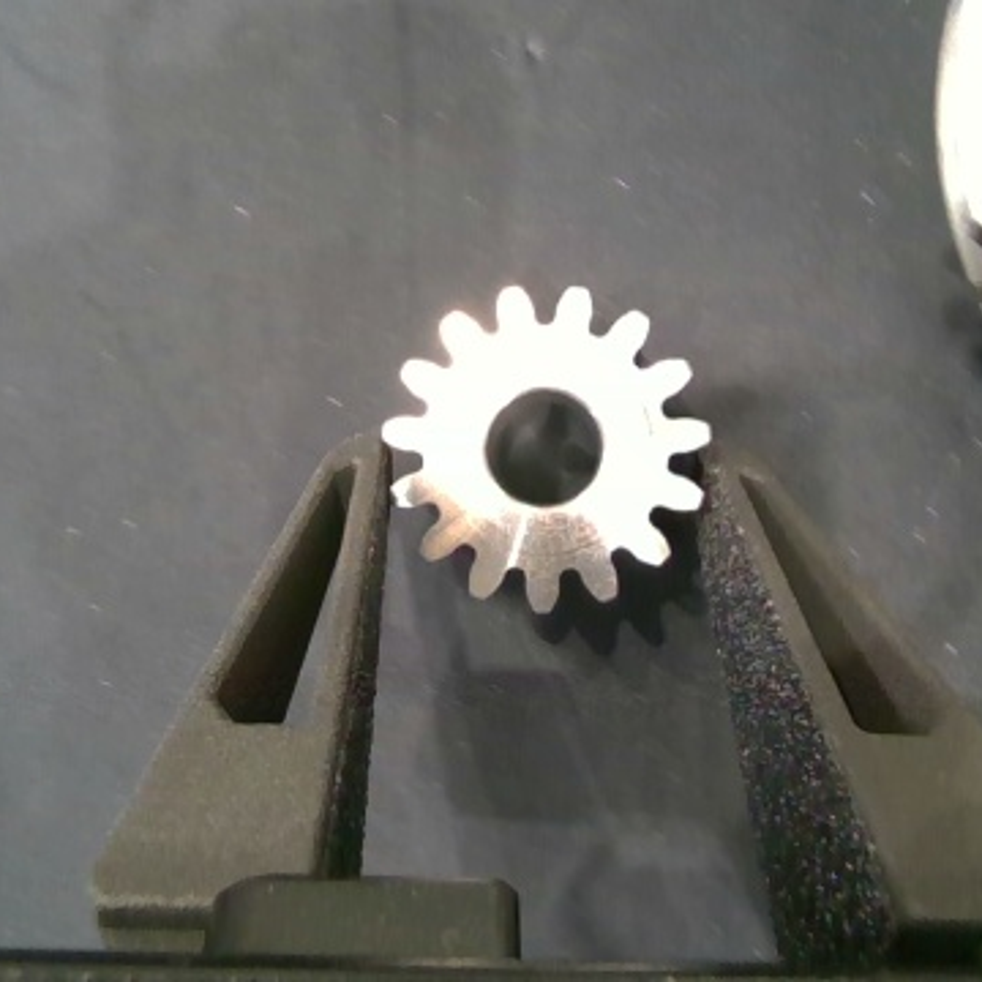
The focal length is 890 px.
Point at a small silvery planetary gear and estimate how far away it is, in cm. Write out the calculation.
Location: (541, 391)
Opposite edges: (496, 332), (615, 595)
Apparent size = sqrt((615 - 496)^2 + (595 - 332)^2) = 289 px
True size ≈ 3.8 cm
Depth = focal length * true size / apparent size = 890 * 3.8 / 289 = 11.7 cm
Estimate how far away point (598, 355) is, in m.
0.116
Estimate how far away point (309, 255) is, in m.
0.144
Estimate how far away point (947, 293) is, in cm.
13.4
